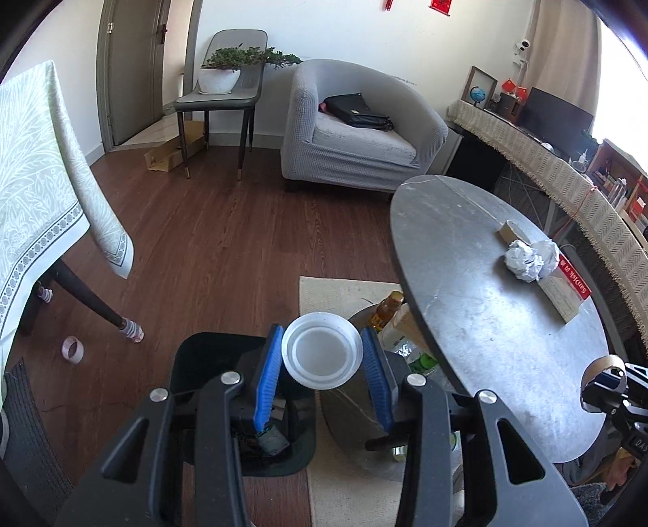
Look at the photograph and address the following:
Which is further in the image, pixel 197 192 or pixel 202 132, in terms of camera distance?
pixel 202 132

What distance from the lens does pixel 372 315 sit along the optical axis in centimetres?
60.6

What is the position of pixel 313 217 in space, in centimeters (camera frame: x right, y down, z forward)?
(-3.6, -21.9, 105.8)

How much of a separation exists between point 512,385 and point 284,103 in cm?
159.4

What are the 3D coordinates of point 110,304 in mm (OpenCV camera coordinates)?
(-692, 116, 591)

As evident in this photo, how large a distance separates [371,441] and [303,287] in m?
0.520

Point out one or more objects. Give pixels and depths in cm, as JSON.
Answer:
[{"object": "potted plant", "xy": [227, 69], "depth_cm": 80.0}, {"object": "wood floor", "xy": [227, 234], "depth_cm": 89.4}, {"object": "grey armchair", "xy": [356, 121], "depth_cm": 99.0}]

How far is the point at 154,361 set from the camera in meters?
0.532

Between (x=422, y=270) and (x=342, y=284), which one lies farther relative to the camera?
(x=342, y=284)

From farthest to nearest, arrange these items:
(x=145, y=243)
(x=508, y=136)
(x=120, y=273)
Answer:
1. (x=508, y=136)
2. (x=145, y=243)
3. (x=120, y=273)

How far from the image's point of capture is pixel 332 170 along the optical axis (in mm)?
1009

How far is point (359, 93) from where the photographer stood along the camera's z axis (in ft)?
3.774

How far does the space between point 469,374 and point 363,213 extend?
3.542 feet

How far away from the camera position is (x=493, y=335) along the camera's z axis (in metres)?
0.167

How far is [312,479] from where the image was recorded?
0.426m

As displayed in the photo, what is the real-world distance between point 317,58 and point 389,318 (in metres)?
1.433

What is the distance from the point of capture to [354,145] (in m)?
0.920

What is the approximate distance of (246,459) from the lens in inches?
16.54
